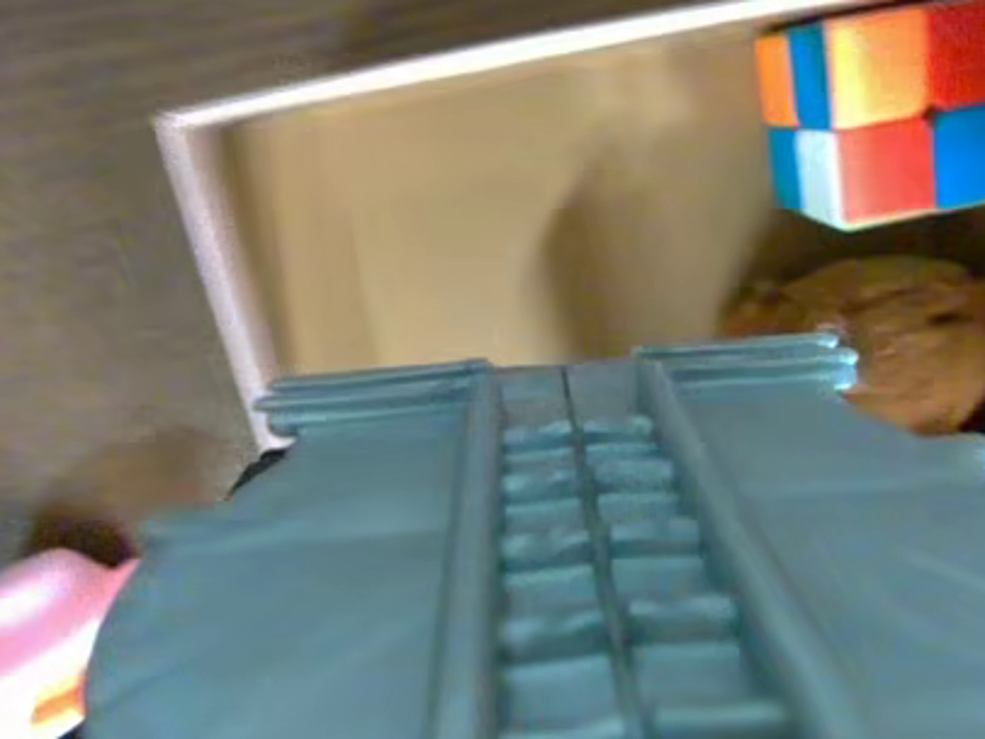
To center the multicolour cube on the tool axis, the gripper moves 74 millimeters right and 44 millimeters up.
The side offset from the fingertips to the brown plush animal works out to 87 millimeters right.
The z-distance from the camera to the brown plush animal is 198 millimeters.
